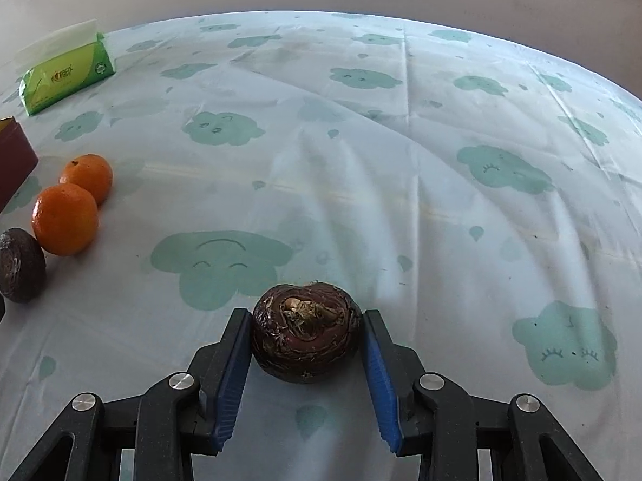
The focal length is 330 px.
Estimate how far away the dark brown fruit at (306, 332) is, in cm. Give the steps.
Real size ≈ 3.3 cm
Edge pixels: (306, 285), (306, 382)
Size in the image = 382 - 285 = 97 px
Distance = focal length * real size / size in the image = 330 * 3.3 / 97 = 11.2 cm
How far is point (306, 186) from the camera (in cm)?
18.3
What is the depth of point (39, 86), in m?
0.292
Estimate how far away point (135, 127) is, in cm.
24.2
